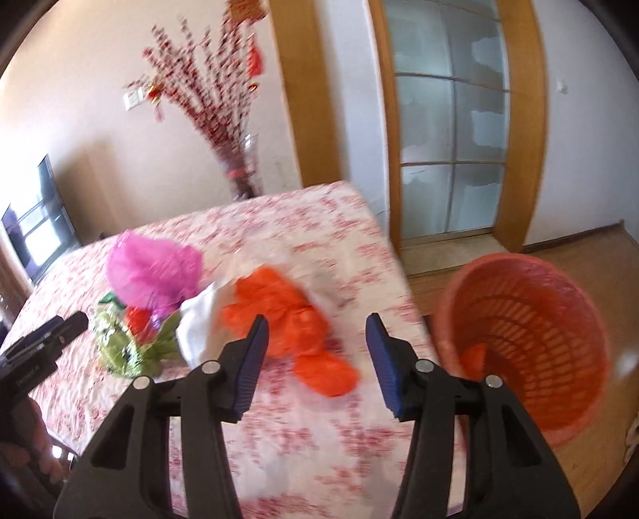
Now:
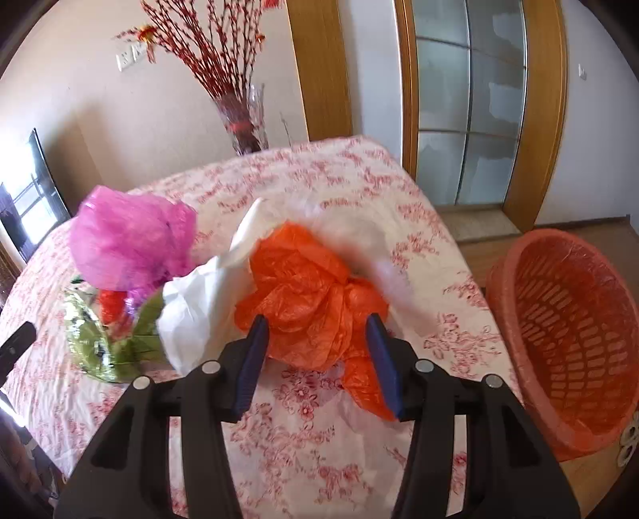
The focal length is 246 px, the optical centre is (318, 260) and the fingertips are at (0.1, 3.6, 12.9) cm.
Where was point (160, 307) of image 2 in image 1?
[178, 320]
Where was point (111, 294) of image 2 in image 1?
[139, 311]
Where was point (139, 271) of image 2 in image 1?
[162, 296]
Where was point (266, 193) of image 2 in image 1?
[256, 237]
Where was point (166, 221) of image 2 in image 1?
[181, 261]
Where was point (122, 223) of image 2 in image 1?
[148, 261]
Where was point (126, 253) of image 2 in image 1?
[151, 282]
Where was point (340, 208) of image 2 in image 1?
[312, 250]
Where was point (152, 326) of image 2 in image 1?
[173, 334]
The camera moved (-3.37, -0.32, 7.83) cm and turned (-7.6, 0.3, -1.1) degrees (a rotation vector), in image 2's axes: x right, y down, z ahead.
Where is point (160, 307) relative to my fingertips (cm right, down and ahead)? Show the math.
Match in image 1: (178, 320)
Lens distortion: too large to triangulate
Depth: about 14.2 cm
Right of the camera: about -10.8 cm
Down from the camera: about 3.2 cm
Offset = (right, down, depth) - fingertips = (-10.8, 3.2, 14.2) - (0.1, 3.6, 12.9) = (-10.9, -0.4, 1.3) cm
Is that point where the fingertips would close? no
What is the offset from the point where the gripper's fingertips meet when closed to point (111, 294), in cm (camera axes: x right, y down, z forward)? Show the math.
Match in image 1: (139, 311)
Lens distortion: too large to triangulate
Depth: about 16.4 cm
Right of the camera: about -18.9 cm
Down from the camera: about 3.0 cm
Offset = (right, down, depth) - fingertips = (-18.9, 3.0, 16.4) - (0.1, 3.6, 12.9) = (-19.0, -0.6, 3.5) cm
Is that point where the fingertips would close? no
